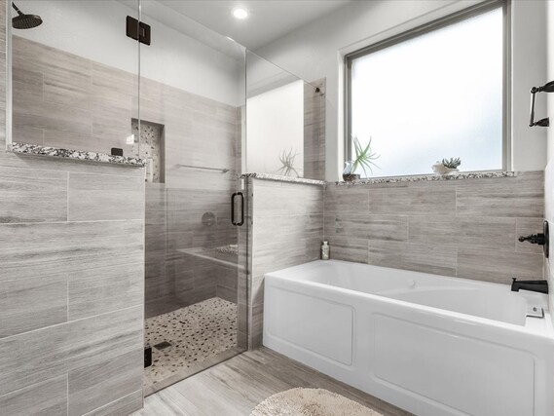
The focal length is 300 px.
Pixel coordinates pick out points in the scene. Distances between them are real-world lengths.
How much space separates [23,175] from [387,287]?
235 cm

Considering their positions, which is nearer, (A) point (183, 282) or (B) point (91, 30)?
(B) point (91, 30)

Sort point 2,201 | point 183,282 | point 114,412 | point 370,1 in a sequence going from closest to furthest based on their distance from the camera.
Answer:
point 2,201
point 114,412
point 183,282
point 370,1

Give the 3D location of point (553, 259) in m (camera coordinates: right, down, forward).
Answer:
(1.15, 0.22, 1.26)

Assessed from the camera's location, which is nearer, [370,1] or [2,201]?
[2,201]

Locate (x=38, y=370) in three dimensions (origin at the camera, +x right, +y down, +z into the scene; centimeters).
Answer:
(-95, 65, 118)

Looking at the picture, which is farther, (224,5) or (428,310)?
(224,5)

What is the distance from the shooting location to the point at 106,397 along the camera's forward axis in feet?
4.51

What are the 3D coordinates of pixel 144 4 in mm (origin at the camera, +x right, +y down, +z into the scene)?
(-732, -1123, 1636)

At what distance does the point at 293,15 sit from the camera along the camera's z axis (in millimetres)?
2868

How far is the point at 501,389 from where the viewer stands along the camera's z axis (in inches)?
49.6

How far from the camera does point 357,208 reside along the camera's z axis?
2.60 m

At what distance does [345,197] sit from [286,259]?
785mm

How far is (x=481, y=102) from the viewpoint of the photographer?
221cm

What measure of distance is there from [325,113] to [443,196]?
1298 mm

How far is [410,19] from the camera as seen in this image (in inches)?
94.6

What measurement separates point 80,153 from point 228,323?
1452mm

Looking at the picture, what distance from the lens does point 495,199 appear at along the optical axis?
197 centimetres

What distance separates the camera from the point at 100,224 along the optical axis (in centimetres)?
134

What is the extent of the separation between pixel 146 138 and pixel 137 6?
2.30 ft

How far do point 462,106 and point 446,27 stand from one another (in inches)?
26.4

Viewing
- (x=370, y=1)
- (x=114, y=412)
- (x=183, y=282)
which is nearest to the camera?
(x=114, y=412)

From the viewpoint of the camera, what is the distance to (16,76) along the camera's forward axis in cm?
116
